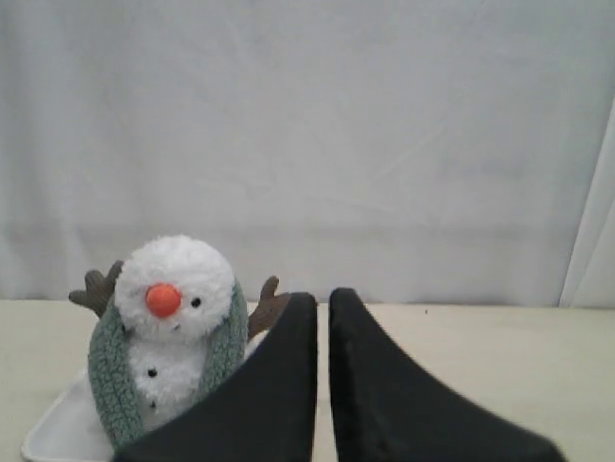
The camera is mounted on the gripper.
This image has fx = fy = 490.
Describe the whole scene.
A plush snowman with a round orange nose, brown twig-like arms and a green scarf sits in a white tray on the left of a pale tabletop. Dark gripper fingers reach in from the bottom of the view. A plain whitish curtain hangs behind the table.
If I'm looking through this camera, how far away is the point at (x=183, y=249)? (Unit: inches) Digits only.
17.3
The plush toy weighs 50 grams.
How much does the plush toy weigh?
50 grams
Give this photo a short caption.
Plush snowman in a tray before a gripper
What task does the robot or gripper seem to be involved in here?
It seems to be handling a plush toy that sits in a white tray on a table.
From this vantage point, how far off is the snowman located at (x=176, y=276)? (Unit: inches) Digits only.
16.6
